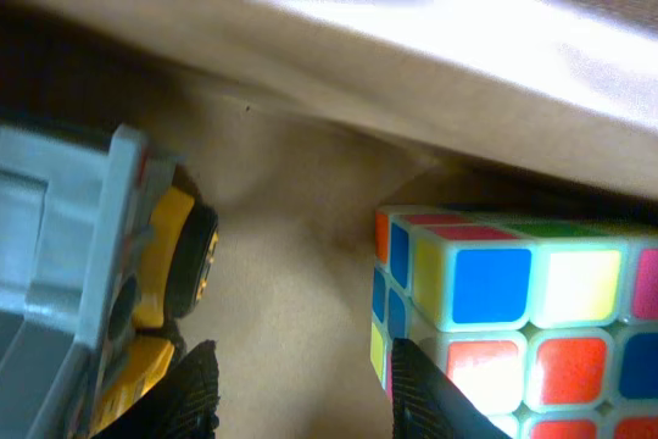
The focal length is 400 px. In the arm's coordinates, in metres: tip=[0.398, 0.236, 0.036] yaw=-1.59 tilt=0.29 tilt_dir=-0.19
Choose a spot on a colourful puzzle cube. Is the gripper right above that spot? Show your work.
Colourful puzzle cube: pixel (651, 364)
Spot straight below the gripper: (287, 300)
Gap right in the image ≈ 0.085 m
Gap up in the image ≈ 0.001 m
Image right, in the arm's axes = (cos(yaw), sin(yaw)) = (cos(-1.59), sin(-1.59)) = (-0.019, -1.000)
Image up, in the arm's axes = (-sin(yaw), cos(yaw)) = (1.000, -0.019)
Move = gap right × image right + gap up × image up = 0.085 × (-0.019, -1.000) + 0.001 × (1.000, -0.019) = (-0.001, -0.085) m
Target = tip + move = (0.398, 0.236) + (-0.001, -0.085) = (0.397, 0.151) m
Length of the move = √((-0.001)² + (-0.085)²) = 0.085 m
Lined up (within 0.02 m)? 0.085 ≥ 0.02, so no
